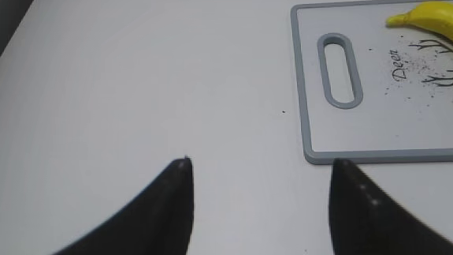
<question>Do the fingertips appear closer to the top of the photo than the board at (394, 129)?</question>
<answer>no</answer>
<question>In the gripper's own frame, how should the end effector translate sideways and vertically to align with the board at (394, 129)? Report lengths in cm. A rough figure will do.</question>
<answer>13 cm to the right and 10 cm down</answer>
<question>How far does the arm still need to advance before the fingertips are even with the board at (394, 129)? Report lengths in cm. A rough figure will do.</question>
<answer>approximately 24 cm</answer>
